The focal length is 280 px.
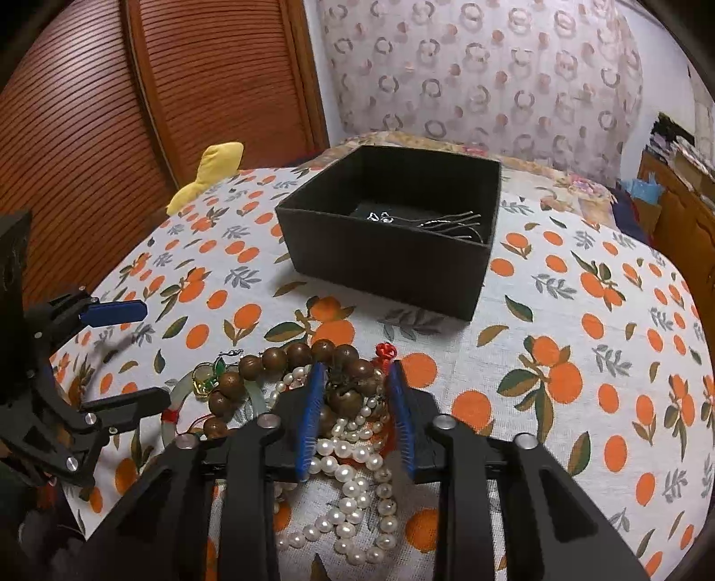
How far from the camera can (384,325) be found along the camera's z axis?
161 mm

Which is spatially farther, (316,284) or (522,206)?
(522,206)

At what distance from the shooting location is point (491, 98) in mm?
1293

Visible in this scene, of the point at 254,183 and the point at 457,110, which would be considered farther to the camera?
the point at 457,110

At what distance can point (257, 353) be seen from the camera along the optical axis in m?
0.159

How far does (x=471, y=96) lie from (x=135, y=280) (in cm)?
203.5

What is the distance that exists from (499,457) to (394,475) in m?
0.056

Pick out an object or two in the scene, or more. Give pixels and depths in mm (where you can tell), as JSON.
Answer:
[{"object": "yellow plush toy", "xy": [210, 170], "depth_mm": 494}, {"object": "black open box", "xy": [393, 233], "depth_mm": 132}, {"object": "brown wooden bead bracelet", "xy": [286, 358]}, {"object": "wooden slatted door", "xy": [134, 134]}, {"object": "pale jade bangle", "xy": [179, 393]}]

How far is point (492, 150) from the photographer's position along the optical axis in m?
1.569

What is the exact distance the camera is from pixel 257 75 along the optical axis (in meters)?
0.747

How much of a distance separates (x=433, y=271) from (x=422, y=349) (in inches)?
1.69

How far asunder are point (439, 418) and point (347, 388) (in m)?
0.051

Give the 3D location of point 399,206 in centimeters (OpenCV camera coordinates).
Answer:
(4.1, -8.9, 24.7)

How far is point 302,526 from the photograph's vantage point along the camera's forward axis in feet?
0.298

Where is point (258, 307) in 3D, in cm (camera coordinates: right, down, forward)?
(-6.8, 0.4, 18.4)

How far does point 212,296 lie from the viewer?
19.9 cm

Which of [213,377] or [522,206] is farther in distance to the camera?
[522,206]

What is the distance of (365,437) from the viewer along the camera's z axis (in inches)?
4.40
